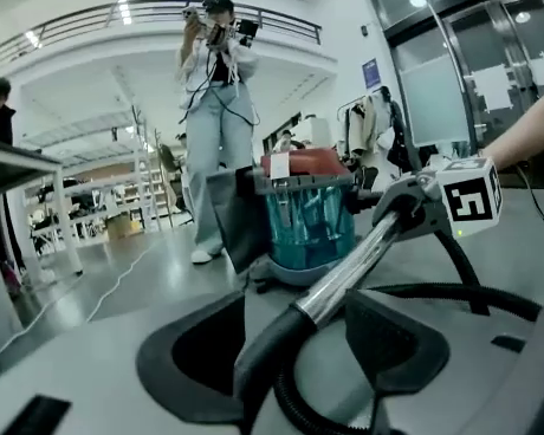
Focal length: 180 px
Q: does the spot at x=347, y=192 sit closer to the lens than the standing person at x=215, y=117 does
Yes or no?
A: yes
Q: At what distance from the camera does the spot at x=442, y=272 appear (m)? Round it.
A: The spot at x=442, y=272 has a depth from the camera of 0.42 metres.
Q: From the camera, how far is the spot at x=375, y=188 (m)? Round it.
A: The spot at x=375, y=188 appears at a camera distance of 2.16 metres.
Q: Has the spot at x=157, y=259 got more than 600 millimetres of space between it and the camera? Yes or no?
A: yes
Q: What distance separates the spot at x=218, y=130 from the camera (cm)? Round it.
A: From the viewpoint of this photo, the spot at x=218, y=130 is 84 centimetres away.
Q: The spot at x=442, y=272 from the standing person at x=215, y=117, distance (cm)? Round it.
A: A straight line from the spot at x=442, y=272 to the standing person at x=215, y=117 would be 116 centimetres long.
